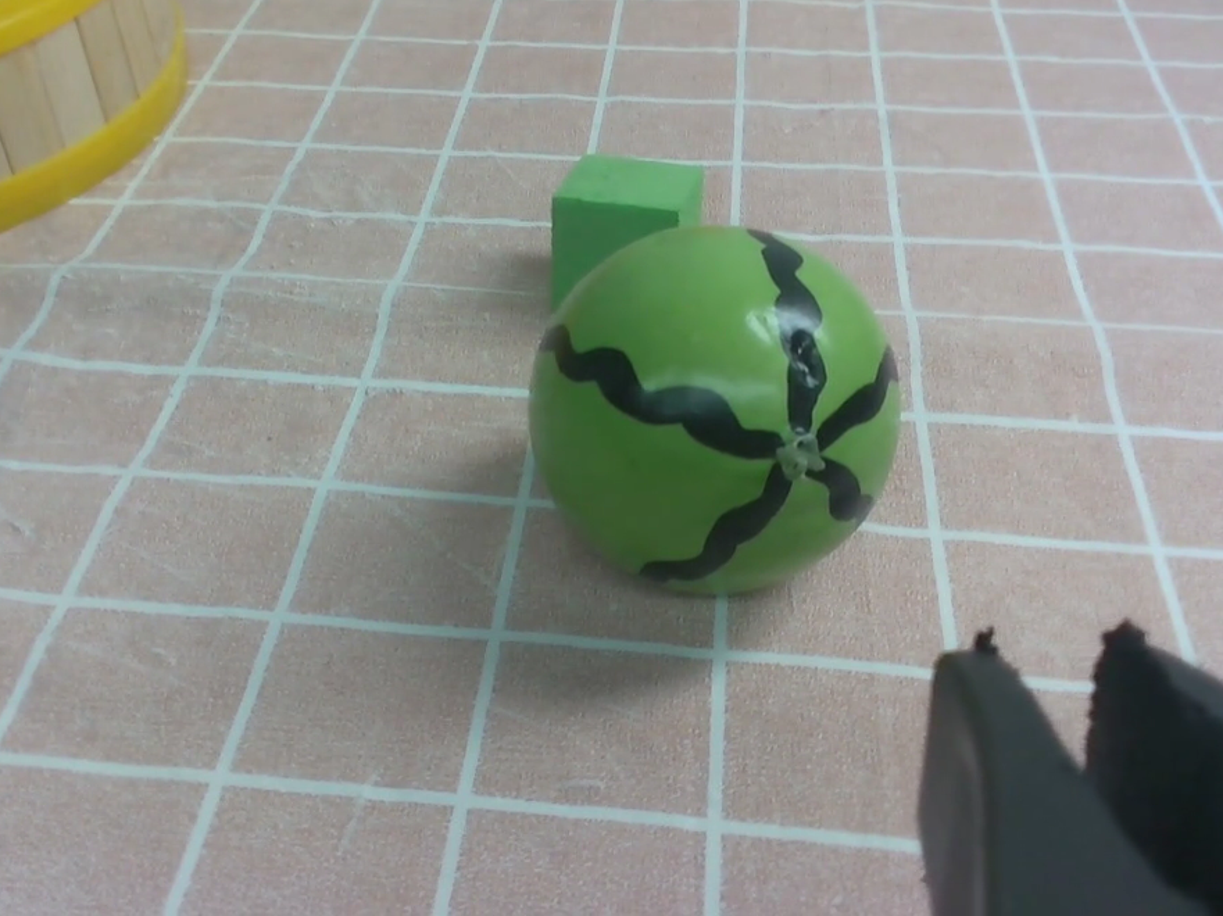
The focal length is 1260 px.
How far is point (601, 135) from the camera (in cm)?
43.3
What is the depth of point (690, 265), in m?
0.25
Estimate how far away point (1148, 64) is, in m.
0.46
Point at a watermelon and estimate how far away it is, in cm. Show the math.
Pixel: (714, 411)
Opposite edges: (529, 410), (900, 410)
Size in pixels = 900 - 529 = 371 px
Physical size ≈ 7.6 cm
Depth = focal length * physical size / size in pixels = 1260 * 7.6 / 371 = 25.8 cm
